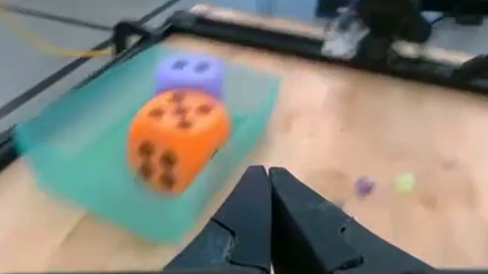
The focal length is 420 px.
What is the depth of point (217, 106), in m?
0.41
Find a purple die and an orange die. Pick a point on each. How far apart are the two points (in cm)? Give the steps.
Purple die: at (191, 71), depth ≈ 47.0 cm
Orange die: at (180, 129), depth ≈ 37.9 cm
Difference across the image ≈ 6.1 cm
Depth difference = 47.0 - 37.9 = 9.1 cm
Straight-line distance = sqrt(difference across the image^2 + depth difference^2) = sqrt(6.1^2 + 9.1^2) = 11.0 cm
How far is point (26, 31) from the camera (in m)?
2.72
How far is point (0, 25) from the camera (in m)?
2.78
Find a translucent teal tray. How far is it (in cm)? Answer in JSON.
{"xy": [71, 141], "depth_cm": 45.7}
